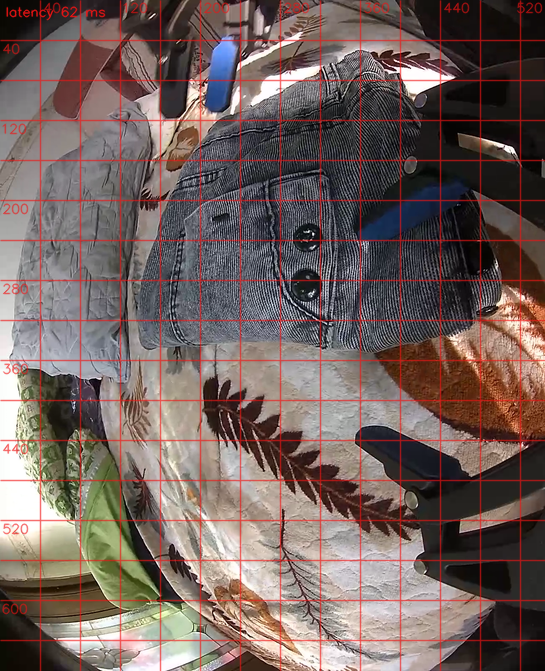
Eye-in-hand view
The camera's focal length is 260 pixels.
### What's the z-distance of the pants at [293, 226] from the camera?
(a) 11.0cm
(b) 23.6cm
a

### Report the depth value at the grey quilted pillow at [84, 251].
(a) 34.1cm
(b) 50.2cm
a

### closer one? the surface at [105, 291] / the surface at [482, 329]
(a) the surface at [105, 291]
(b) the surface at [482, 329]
b

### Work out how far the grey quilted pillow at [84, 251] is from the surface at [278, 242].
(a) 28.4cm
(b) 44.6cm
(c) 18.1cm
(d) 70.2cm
b

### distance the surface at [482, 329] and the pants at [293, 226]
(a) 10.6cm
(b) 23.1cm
a

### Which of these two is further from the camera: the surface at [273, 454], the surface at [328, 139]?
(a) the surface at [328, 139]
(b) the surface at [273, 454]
b

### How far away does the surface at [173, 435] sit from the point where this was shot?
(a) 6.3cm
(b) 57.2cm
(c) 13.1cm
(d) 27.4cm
d

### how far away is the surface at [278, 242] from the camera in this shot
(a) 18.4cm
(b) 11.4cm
b

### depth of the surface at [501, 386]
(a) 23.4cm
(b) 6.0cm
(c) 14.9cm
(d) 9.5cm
d

